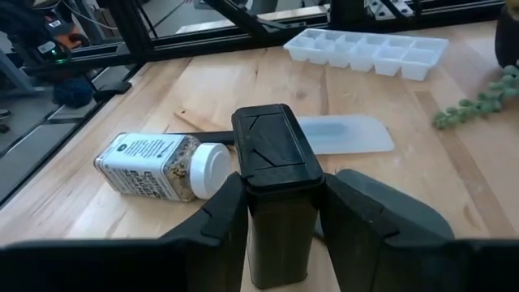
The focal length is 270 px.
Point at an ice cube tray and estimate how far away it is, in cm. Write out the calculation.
Position in the image: (392, 53)
Endpoints: (284, 47), (438, 60)
Size in the image = sqrt((438 - 284)^2 + (60 - 47)^2) = 155 px
Real size ≈ 18.4 cm
Distance = focal length * real size / size in the image = 270 * 18.4 / 155 = 32.1 cm
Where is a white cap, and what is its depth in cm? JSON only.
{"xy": [212, 163], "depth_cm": 19.8}
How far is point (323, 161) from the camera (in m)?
0.22
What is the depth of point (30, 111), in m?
2.20
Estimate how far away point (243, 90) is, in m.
0.34
